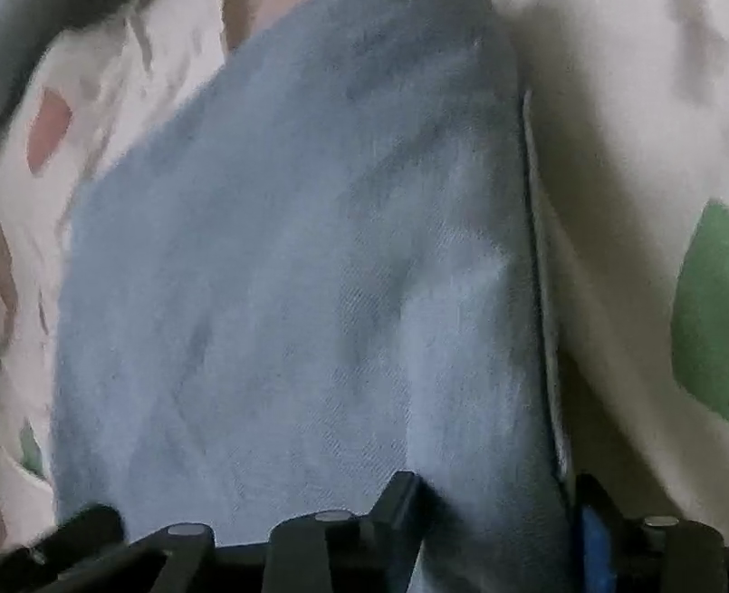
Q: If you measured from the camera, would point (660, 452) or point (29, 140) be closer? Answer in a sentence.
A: Point (660, 452) is nearer the lens.
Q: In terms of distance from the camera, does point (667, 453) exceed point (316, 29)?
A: no
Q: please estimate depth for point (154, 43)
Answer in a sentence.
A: The camera is 0.485 m from point (154, 43).
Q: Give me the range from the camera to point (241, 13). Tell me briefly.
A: Maybe 0.382 m.
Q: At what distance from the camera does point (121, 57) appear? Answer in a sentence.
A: The camera is 0.523 m from point (121, 57).
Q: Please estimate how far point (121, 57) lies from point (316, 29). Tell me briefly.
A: Around 0.392 m, point to point.
